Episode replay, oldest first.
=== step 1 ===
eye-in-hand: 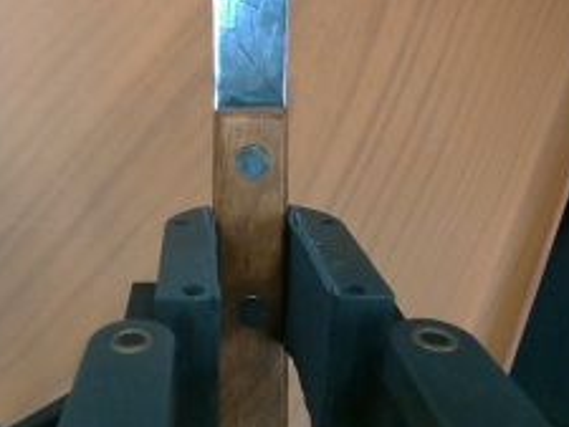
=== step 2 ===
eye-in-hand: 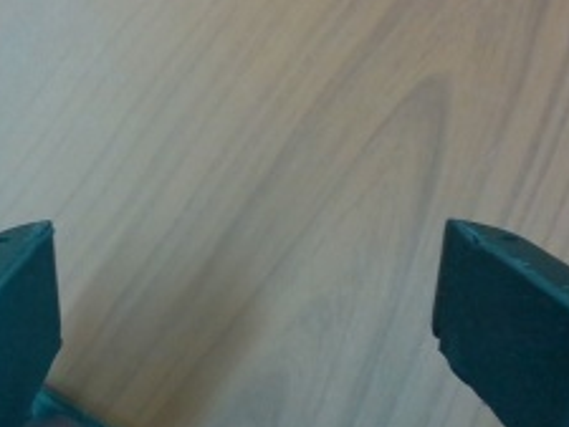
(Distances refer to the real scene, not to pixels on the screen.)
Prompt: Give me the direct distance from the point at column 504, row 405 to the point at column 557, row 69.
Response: Around 14.1 centimetres.

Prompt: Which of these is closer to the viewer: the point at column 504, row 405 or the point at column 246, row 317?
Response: The point at column 504, row 405.

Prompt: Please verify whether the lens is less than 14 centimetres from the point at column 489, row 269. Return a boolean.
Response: True

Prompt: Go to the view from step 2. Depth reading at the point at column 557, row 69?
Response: Around 19.3 centimetres.

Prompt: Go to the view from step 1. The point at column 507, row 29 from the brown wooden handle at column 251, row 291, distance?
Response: Around 22.7 centimetres.

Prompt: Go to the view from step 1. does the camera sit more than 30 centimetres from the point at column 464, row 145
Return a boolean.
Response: False

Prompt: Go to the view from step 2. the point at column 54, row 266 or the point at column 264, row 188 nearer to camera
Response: The point at column 54, row 266.

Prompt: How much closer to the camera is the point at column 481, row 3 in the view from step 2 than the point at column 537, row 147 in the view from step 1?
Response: 6.7 centimetres.

